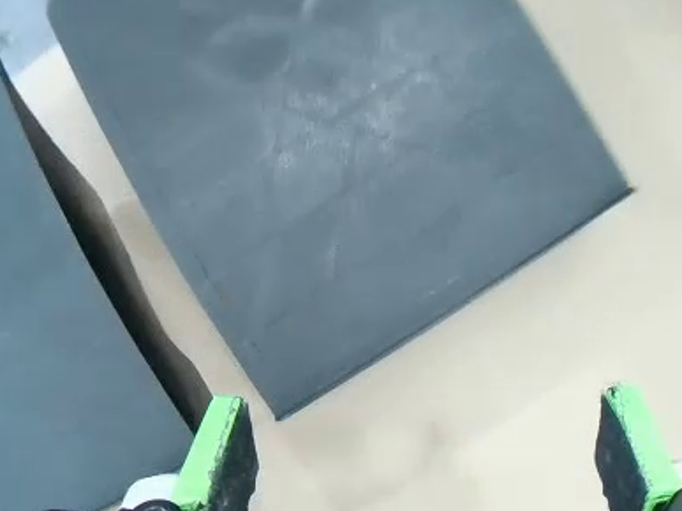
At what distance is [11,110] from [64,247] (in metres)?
0.077

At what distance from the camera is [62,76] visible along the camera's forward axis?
41.3 centimetres

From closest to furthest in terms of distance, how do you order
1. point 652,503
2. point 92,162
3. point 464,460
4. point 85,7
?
point 652,503 → point 85,7 → point 464,460 → point 92,162

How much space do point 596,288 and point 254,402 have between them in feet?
0.687

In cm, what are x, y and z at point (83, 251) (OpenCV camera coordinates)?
(-12.7, -0.1, 29.6)

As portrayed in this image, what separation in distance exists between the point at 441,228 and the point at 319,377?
0.301ft

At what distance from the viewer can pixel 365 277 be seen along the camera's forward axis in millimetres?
299

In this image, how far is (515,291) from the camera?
0.355 m

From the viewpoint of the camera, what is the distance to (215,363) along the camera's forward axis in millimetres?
366

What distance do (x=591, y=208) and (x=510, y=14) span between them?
0.347ft

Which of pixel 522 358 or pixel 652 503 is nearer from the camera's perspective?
pixel 652 503

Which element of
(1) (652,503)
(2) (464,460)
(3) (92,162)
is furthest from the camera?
(3) (92,162)

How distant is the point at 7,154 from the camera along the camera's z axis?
0.292 m

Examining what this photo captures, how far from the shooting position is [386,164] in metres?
0.298

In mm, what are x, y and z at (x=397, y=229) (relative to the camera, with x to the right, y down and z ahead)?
(26, -12, 299)

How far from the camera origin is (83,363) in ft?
0.969

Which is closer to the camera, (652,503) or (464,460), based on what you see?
(652,503)

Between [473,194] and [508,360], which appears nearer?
[473,194]

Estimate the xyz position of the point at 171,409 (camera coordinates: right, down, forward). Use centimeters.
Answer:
(-8.3, 7.5, 29.7)

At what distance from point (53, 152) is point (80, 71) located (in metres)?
0.059

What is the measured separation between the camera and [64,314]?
0.294 m

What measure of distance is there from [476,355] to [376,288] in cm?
8.9

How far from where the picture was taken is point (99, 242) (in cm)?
34.0
